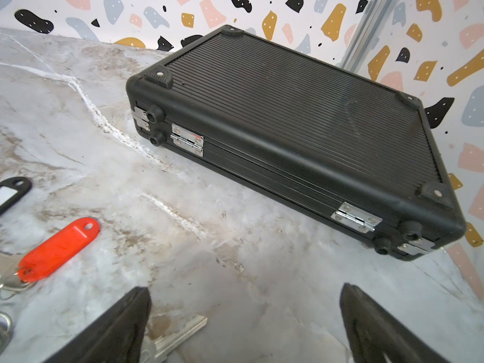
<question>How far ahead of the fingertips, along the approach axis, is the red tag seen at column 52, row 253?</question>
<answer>0.041m</answer>
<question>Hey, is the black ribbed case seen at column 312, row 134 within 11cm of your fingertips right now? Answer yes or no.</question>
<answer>no</answer>
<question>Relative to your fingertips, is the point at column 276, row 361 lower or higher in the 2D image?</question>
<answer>lower</answer>
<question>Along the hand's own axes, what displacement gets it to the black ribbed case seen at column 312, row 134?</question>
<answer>right: 0.056m; up: 0.042m; forward: 0.115m</answer>
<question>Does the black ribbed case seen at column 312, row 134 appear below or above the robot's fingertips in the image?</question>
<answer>above</answer>
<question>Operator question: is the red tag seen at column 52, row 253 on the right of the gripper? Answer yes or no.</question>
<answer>no</answer>
